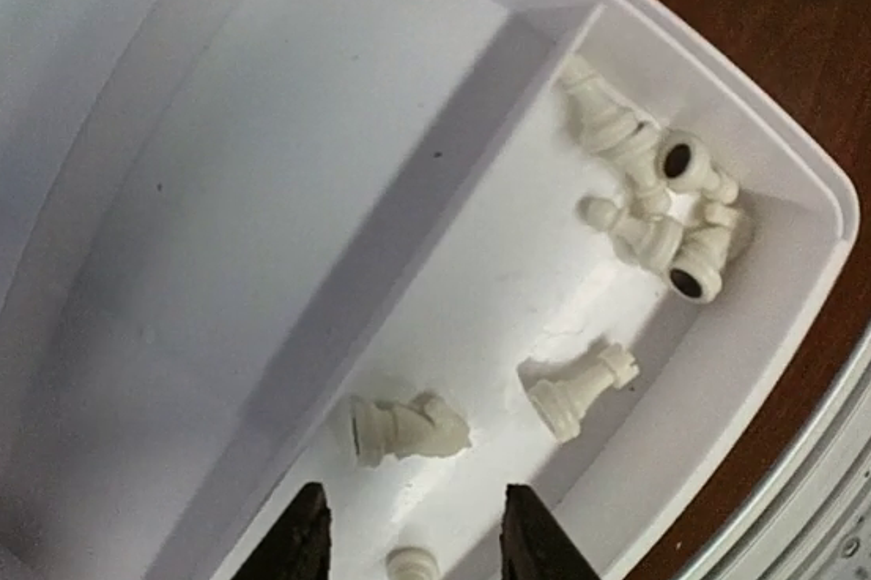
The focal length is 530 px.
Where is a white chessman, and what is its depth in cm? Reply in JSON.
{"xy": [421, 427], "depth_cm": 13.9}
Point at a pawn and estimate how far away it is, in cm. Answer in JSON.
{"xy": [652, 238], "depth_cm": 12.4}
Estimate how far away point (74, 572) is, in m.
0.146
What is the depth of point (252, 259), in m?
0.136
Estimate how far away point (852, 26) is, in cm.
13.3
